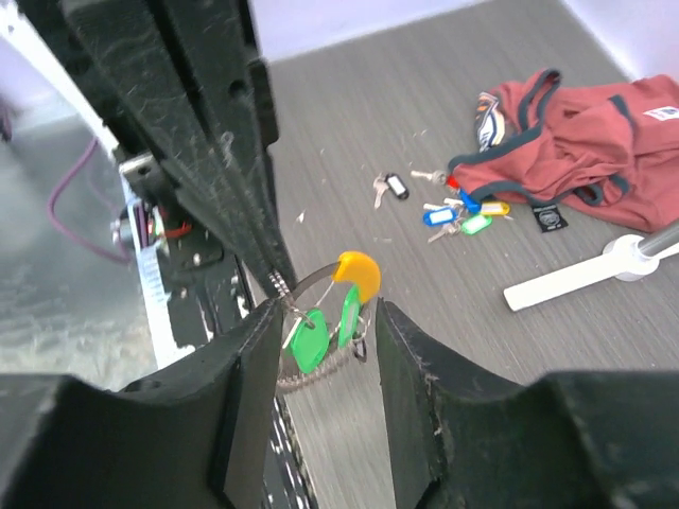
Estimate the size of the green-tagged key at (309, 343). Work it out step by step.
Actual size ≈ 2.4 cm
Endpoints: (297, 363), (325, 320)
Size in the image = sqrt((325 - 297)^2 + (363 - 320)^2) = 51 px
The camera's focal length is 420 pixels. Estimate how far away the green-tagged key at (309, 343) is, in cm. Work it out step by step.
Depth = focal length * actual size / size in the image = 420 * 2.4 / 51 = 19.8 cm
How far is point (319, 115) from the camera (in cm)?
68.3
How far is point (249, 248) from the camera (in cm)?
16.6
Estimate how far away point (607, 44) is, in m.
0.73
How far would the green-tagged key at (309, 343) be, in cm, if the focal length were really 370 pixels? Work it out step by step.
Depth = focal length * actual size / size in the image = 370 * 2.4 / 51 = 17.4 cm
